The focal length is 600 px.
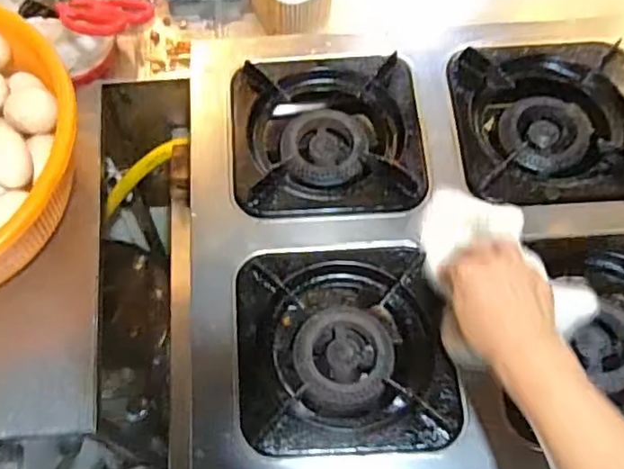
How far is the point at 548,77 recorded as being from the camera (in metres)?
0.660

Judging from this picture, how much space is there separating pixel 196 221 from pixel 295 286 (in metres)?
0.112

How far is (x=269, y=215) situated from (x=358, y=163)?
11.1cm

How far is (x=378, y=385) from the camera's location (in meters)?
0.517

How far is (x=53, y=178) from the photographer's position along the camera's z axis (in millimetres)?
517

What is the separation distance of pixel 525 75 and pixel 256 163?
28.6 cm

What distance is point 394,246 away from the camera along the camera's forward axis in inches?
22.14

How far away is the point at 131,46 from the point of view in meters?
0.745

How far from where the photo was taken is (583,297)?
499 millimetres

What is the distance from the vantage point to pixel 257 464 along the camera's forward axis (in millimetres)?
468

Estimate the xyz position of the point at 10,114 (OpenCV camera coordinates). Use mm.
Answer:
(-285, -110, 558)

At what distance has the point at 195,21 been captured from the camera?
2.481ft

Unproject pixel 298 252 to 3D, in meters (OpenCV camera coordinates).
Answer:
(-0.015, 0.019, 0.549)

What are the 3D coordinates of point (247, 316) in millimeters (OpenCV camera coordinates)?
(-59, 75, 524)

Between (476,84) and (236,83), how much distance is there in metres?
0.243

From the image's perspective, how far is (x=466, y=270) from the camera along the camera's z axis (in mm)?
459
